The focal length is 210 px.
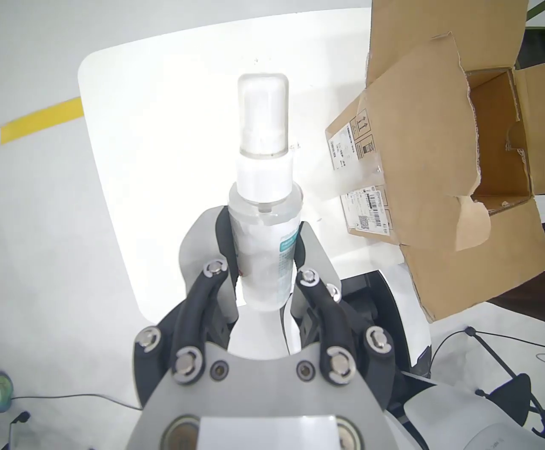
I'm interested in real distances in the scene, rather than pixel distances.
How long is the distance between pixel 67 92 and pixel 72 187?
466 mm

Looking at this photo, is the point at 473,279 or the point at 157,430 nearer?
the point at 157,430

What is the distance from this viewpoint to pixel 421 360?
2.683ft

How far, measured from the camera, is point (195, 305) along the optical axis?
76 millimetres

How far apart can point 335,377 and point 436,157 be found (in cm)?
25.7

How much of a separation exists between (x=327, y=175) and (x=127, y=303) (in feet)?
3.741

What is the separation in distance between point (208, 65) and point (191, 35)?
72 millimetres

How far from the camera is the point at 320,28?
0.414m

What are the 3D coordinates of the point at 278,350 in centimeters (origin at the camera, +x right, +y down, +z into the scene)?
(7.2, 68.1, 110.9)

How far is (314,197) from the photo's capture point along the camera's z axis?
1.474 feet

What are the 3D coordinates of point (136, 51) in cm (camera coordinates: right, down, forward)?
(-26.6, -35.8, 38.7)

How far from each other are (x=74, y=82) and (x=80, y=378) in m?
1.552

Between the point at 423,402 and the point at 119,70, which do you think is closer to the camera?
the point at 119,70

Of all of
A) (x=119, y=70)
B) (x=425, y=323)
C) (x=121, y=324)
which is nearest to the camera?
(x=119, y=70)

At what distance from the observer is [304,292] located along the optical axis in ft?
0.285

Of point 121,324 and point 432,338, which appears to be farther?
point 432,338

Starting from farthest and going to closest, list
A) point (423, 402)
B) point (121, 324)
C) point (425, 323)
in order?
1. point (121, 324)
2. point (425, 323)
3. point (423, 402)

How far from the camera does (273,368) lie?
58 mm

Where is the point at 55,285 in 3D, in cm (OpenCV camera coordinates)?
(-108.2, 30.1, 97.4)

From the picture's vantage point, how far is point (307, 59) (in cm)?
42.0

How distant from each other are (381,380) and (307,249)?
62 millimetres

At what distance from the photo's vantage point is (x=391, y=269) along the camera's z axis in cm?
78.9

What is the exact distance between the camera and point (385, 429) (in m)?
0.045
